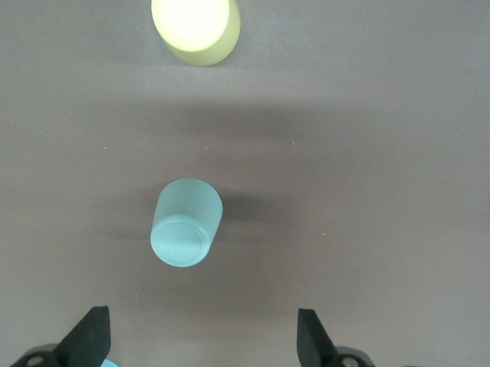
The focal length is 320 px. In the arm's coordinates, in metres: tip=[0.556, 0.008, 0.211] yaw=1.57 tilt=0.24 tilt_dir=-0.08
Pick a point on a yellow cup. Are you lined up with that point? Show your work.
Yellow cup: pixel (198, 29)
Spot straight below the gripper: (219, 186)
Offset right in the image ≈ -0.010 m
Offset up in the image ≈ 0.148 m
Image right, in the arm's axes = (cos(yaw), sin(yaw)) = (cos(1.57), sin(1.57)) = (0.001, 1.000)
Image up, in the arm's axes = (-sin(yaw), cos(yaw)) = (-1.000, 0.001)
Move = offset right × image right + offset up × image up = -0.010 × (0.001, 1.000) + 0.148 × (-1.000, 0.001) = (-0.148, -0.010) m
Target = tip + move = (0.556, 0.008) + (-0.148, -0.010) = (0.408, -0.002) m
Distance to move = √((-0.148)² + (-0.010)²) = 0.148 m
Lined up (within 0.02 m)? 0.148 ≥ 0.02, so no
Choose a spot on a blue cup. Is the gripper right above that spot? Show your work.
Blue cup: pixel (189, 208)
Spot straight below the gripper: (219, 186)
Offset right in the image ≈ -0.027 m
Offset up in the image ≈ -0.003 m
Image right, in the arm's axes = (cos(yaw), sin(yaw)) = (cos(1.57), sin(1.57)) = (0.001, 1.000)
Image up, in the arm's axes = (-sin(yaw), cos(yaw)) = (-1.000, 0.001)
Move = offset right × image right + offset up × image up = -0.027 × (0.001, 1.000) + (-0.003) × (-1.000, 0.001) = (0.003, -0.027) m
Target = tip + move = (0.556, 0.008) + (0.003, -0.027) = (0.559, -0.019) m
Distance to move = √(0.003² + (-0.027)²) = 0.027 m
Lined up (within 0.02 m)? 0.027 ≥ 0.02, so no
